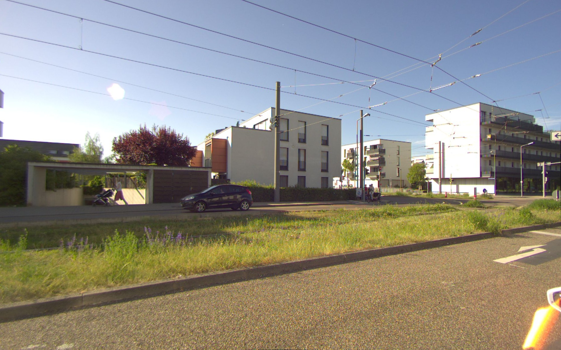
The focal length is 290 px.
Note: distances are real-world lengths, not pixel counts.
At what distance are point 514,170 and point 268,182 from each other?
176 ft

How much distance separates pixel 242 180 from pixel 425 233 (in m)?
17.9

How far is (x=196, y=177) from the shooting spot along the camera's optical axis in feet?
70.7

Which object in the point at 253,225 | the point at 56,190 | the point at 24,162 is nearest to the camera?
the point at 253,225

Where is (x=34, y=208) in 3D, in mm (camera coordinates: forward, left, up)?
(14811, 12793, -1570)

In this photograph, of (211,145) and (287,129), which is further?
(287,129)

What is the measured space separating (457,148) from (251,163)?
4669cm

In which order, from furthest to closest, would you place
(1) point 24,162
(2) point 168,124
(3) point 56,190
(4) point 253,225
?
(2) point 168,124, (3) point 56,190, (1) point 24,162, (4) point 253,225

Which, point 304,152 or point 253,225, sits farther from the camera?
point 304,152

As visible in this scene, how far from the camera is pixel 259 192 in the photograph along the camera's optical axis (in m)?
24.2

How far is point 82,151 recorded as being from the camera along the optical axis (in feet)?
168

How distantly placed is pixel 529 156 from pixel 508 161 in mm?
4437

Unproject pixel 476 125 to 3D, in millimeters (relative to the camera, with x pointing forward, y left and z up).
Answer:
(53089, -35679, 9213)

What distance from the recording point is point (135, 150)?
2701 cm

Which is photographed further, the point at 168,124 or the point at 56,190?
the point at 168,124

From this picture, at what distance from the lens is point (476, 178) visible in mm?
54551

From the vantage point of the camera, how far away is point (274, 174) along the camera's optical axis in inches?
967

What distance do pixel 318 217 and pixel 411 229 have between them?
4.47m

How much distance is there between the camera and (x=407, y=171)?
223 feet

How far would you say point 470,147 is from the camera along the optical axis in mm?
53944

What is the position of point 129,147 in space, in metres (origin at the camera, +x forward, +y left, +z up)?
(27.82, 14.87, 2.75)

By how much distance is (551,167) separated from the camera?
2653 inches

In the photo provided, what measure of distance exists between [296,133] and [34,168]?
848 inches
